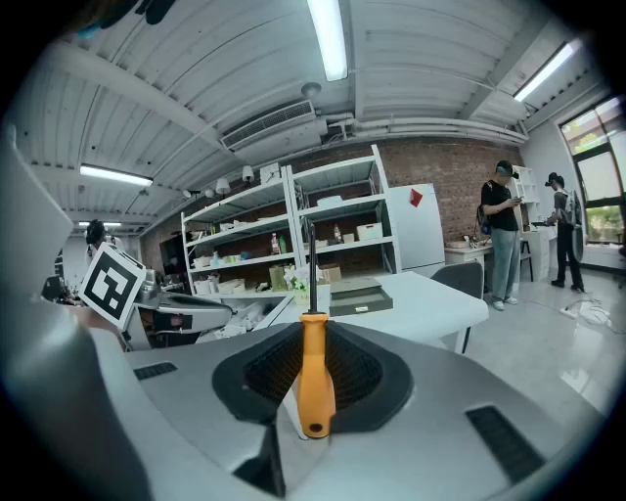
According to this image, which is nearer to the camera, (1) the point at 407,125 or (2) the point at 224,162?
(1) the point at 407,125

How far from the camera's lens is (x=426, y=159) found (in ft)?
5.667

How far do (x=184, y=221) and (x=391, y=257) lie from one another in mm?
3086

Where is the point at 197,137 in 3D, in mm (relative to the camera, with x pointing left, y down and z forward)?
(1672, -1622, 1478)

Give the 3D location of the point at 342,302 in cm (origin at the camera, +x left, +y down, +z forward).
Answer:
(-12.5, 22.6, 61.7)

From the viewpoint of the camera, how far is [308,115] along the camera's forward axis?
55.99 inches

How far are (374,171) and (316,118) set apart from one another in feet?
3.505

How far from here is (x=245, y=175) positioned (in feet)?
5.559

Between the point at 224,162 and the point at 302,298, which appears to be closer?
the point at 302,298

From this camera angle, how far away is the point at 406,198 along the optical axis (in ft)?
4.316

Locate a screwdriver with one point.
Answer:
[316, 377]

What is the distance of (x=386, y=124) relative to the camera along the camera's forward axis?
1.483m

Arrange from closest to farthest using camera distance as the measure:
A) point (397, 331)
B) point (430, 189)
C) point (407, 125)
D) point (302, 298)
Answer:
point (397, 331), point (302, 298), point (430, 189), point (407, 125)

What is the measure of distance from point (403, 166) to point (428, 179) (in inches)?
16.85

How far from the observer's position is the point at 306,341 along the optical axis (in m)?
0.103

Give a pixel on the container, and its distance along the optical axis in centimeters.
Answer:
(359, 297), 63.2 centimeters

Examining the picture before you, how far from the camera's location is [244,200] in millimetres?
1834

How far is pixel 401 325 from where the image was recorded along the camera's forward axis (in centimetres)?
37.0

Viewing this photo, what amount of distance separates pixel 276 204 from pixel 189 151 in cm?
171.8
